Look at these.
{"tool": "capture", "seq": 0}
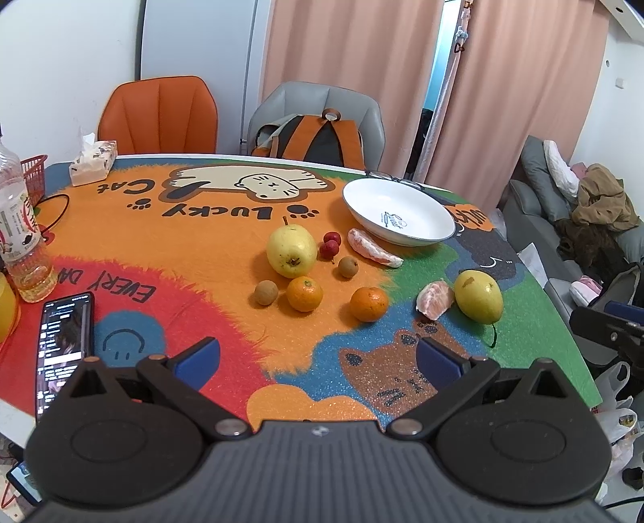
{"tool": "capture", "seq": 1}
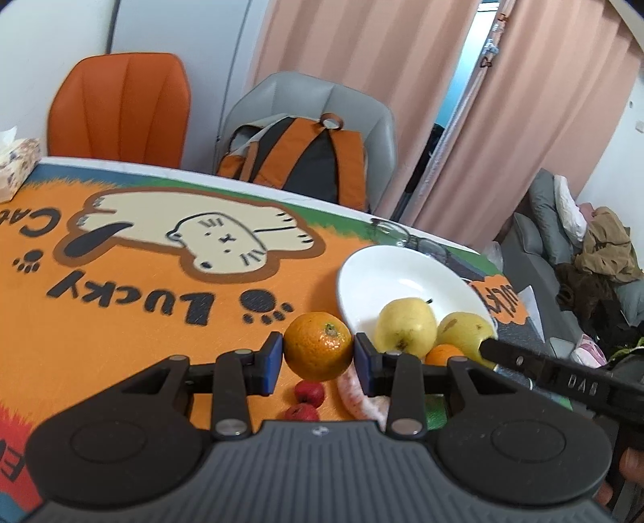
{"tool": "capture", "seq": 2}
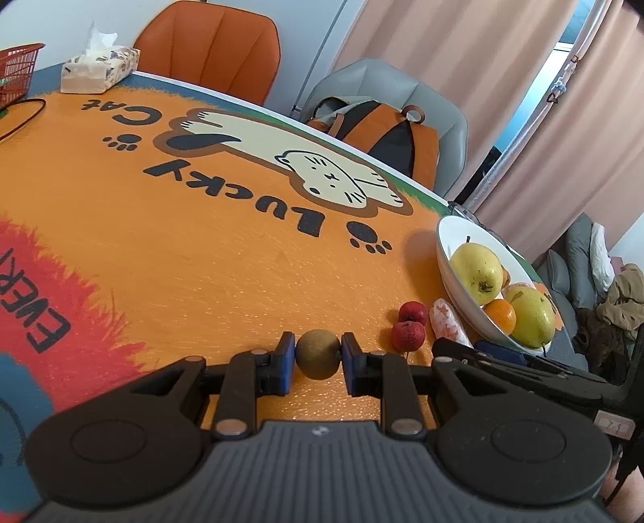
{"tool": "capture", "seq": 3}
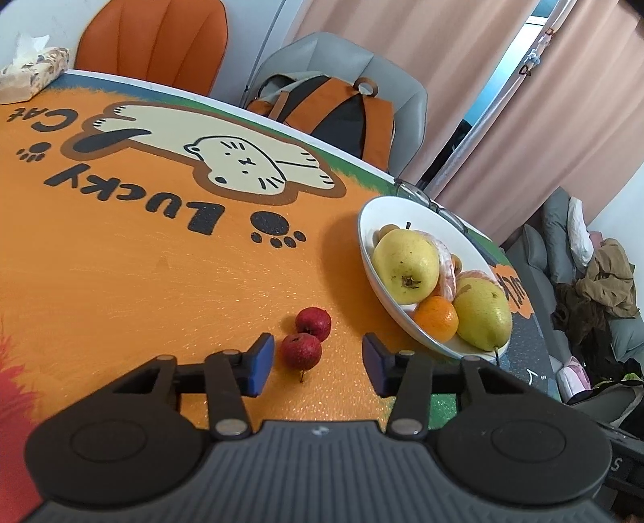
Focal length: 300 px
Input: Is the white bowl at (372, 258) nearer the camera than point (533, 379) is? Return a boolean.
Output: true
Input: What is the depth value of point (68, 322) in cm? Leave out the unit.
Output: 13.5
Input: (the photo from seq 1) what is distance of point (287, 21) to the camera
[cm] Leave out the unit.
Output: 102.7
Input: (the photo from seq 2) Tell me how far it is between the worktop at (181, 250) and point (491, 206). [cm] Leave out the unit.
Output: 179.6
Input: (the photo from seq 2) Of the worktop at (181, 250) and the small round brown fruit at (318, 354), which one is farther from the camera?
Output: worktop
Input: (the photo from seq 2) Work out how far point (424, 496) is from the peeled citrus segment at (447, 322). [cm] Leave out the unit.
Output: 22.0
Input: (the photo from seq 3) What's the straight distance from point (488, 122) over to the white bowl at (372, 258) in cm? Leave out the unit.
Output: 153.0
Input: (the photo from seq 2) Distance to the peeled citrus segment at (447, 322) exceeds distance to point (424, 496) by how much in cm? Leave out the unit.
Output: 20.0
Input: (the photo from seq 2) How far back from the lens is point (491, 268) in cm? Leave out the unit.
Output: 25.2
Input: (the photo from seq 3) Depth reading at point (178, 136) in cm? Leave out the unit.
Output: 29.8
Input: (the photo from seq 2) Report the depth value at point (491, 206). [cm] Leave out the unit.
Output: 155.0
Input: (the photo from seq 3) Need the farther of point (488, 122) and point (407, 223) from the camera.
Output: point (488, 122)
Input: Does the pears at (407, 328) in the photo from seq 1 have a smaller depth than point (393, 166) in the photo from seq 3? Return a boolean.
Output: true
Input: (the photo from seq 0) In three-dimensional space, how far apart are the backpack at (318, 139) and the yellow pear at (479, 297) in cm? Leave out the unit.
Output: 73.9
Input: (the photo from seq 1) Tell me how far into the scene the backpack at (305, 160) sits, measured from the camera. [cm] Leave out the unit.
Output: 67.0
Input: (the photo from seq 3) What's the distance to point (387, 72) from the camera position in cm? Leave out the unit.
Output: 68.7
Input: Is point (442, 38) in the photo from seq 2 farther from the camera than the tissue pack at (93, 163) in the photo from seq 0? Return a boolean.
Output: true
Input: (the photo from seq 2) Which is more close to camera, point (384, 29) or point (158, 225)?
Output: point (158, 225)
